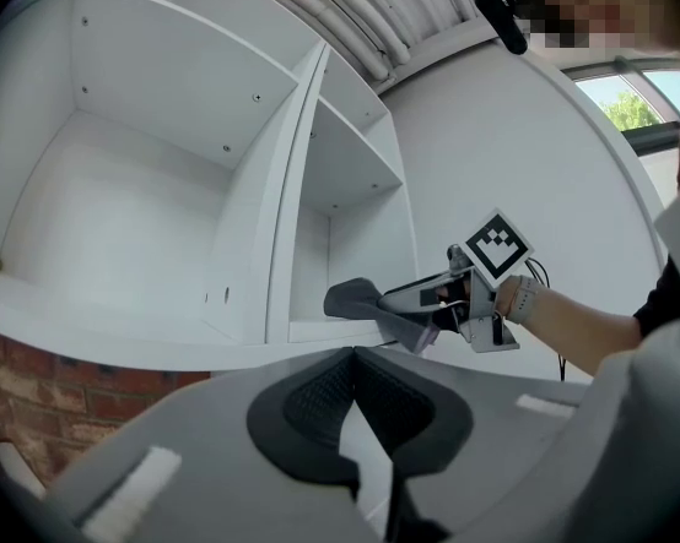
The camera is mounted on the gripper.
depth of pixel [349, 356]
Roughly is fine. 10 cm.
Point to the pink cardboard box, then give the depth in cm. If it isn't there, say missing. missing
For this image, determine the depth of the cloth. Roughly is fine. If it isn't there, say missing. 26 cm.
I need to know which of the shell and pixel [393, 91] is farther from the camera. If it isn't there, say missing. missing
